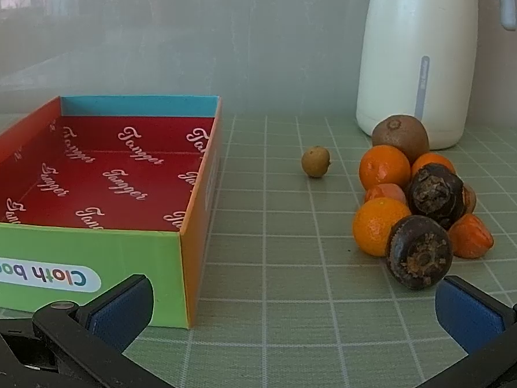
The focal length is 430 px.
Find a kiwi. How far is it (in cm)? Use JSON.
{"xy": [403, 131], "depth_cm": 35.2}
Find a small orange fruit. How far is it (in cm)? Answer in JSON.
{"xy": [375, 220], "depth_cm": 25.8}
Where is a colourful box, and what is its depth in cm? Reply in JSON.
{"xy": [95, 191], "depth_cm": 32.0}
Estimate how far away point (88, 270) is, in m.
0.180
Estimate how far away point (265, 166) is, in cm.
39.1
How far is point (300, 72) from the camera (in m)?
0.540
